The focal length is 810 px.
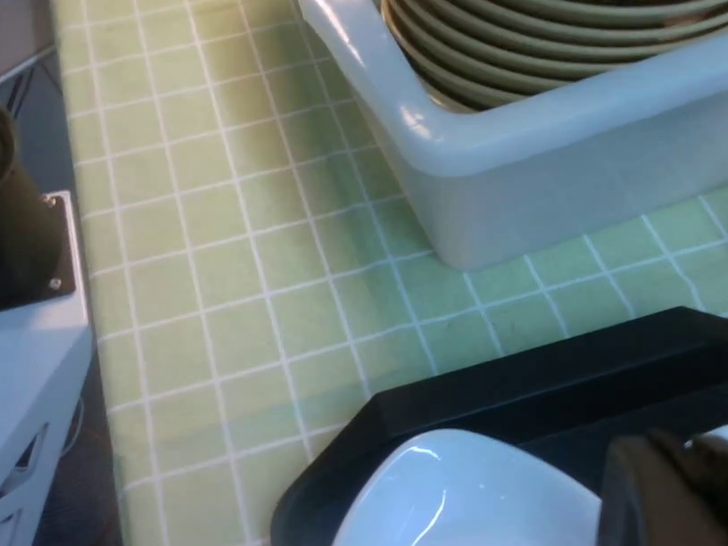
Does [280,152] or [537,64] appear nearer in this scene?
[537,64]

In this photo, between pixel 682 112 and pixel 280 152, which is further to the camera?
pixel 280 152

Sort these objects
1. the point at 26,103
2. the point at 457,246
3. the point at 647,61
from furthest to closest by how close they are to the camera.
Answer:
1. the point at 26,103
2. the point at 457,246
3. the point at 647,61

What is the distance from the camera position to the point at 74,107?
0.59m

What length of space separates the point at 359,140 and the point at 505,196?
16.9 centimetres

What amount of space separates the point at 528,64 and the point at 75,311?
1.001ft

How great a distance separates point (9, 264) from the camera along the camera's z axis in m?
0.48

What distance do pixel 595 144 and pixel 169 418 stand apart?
0.884ft

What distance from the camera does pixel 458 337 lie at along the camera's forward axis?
46.5 cm

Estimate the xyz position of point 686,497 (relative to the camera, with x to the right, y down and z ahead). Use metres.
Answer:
(0.036, 0.025, 0.091)

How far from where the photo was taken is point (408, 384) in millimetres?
416

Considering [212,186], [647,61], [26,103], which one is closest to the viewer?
[647,61]

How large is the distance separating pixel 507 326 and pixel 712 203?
0.522ft

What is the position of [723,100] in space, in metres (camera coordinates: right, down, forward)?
(0.181, -0.087, 0.408)

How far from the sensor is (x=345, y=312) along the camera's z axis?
1.576ft

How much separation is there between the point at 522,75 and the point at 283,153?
0.652 ft

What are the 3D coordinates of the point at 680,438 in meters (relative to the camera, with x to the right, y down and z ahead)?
(0.164, 0.086, 0.418)

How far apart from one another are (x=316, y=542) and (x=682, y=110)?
0.917 feet

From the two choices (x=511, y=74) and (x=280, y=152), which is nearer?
(x=511, y=74)

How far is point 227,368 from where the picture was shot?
18.28 inches

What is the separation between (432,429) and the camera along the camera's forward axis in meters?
0.40

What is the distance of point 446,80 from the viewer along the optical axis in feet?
1.44

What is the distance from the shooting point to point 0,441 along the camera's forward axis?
49.4cm
